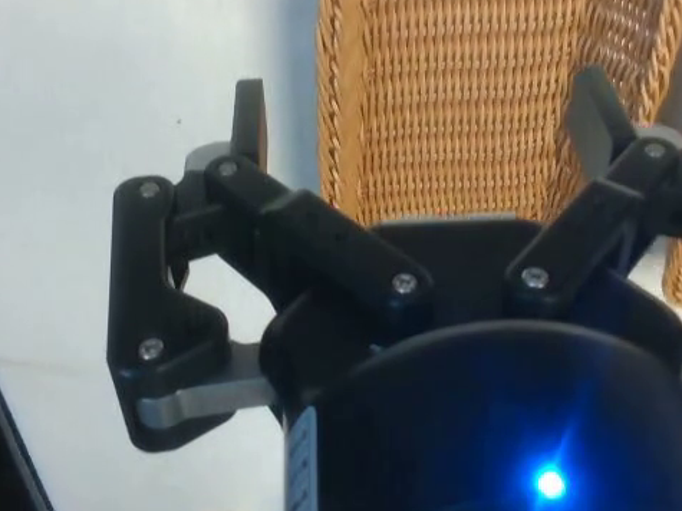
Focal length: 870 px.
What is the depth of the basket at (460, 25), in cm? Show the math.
Physical size ≈ 19.8 cm
Edge pixels: (318, 70), (673, 61)
Size in the image = √((673 − 318)² + (70 − 61)²) = 355 px
Distance from the camera = focal length × physical size ÷ size in the image = 870 × 19.8 ÷ 355 = 48.5 cm
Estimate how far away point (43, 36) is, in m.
0.516
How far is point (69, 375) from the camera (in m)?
0.728
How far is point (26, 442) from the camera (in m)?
0.787
